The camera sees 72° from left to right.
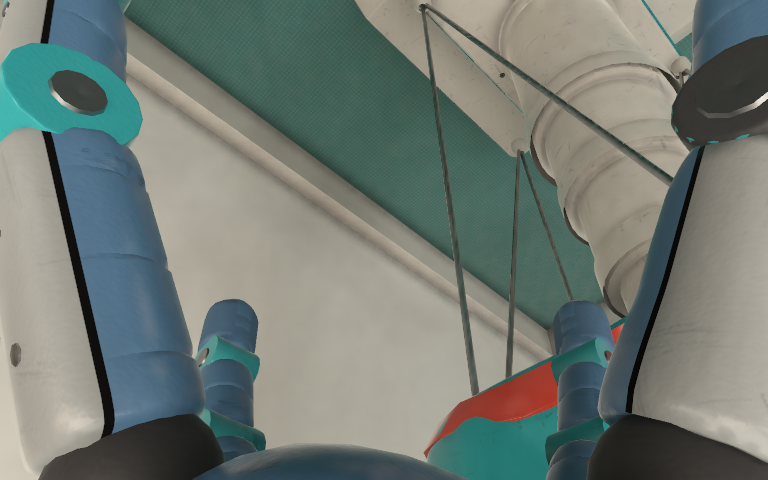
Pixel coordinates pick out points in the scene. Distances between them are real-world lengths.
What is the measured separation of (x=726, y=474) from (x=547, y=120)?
604 millimetres

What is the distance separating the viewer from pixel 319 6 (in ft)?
3.392

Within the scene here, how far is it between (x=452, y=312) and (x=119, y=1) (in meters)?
1.391

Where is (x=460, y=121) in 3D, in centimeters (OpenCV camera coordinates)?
(17.2, -26.7, 120.0)

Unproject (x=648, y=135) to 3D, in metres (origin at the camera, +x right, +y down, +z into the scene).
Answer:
(0.239, -0.095, 0.481)

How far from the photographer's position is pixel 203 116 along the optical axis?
1.094 metres

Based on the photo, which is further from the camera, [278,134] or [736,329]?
[278,134]

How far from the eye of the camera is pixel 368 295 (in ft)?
3.951

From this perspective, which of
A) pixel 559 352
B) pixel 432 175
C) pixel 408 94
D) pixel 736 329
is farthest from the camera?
pixel 432 175

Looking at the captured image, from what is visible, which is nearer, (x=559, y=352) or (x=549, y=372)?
(x=559, y=352)

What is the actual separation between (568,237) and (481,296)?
287mm

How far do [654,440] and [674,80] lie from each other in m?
0.661

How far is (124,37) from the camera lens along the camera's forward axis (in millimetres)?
74

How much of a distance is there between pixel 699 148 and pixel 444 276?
137.3 centimetres

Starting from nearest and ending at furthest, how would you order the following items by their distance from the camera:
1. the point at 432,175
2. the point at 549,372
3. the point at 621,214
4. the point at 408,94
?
1. the point at 549,372
2. the point at 621,214
3. the point at 408,94
4. the point at 432,175

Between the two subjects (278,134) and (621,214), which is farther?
(278,134)

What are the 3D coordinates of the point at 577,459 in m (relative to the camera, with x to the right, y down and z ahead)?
(0.039, 0.044, 0.106)

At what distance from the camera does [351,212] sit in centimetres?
126.3

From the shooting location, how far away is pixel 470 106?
1.029 metres

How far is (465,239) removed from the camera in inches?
57.04

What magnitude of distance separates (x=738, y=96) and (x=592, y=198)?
476 millimetres

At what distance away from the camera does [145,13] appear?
1.052m

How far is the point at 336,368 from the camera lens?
39.78 inches
